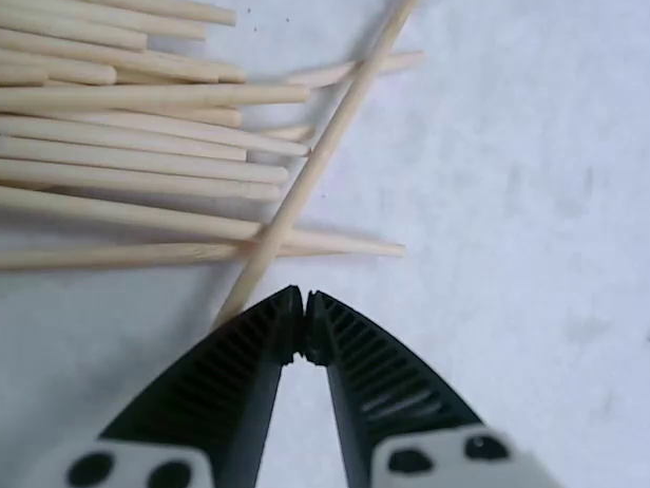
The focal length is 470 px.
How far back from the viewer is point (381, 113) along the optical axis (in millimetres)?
164

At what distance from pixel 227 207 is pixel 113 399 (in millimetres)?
63

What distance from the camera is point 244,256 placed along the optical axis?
14.9cm

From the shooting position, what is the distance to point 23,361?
0.427 feet

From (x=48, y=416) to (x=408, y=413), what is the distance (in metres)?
0.102

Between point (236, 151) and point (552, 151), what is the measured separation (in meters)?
0.120

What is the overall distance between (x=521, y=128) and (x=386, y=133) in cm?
5.5

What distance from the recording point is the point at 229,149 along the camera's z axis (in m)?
0.142

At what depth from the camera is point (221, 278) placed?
147 mm

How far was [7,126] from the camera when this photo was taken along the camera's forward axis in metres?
0.128

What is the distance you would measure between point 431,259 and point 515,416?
64 millimetres

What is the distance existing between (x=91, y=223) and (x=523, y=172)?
149 mm

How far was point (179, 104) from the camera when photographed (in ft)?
0.460

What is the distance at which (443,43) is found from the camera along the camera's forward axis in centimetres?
17.2

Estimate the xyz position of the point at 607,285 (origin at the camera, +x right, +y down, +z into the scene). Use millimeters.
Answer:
(111, 16, 185)

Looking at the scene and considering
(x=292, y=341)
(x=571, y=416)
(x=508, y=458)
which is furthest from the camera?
(x=571, y=416)

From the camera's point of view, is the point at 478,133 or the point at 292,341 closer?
the point at 292,341

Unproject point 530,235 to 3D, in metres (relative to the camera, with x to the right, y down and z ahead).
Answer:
(0.078, -0.003, 0.179)

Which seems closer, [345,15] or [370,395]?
[370,395]

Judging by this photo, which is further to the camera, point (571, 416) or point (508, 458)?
point (571, 416)

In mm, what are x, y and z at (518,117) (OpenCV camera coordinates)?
(73, -48, 178)

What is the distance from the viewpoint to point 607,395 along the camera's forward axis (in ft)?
0.595

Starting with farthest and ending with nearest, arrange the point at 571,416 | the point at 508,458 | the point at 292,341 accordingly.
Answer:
the point at 571,416 → the point at 292,341 → the point at 508,458
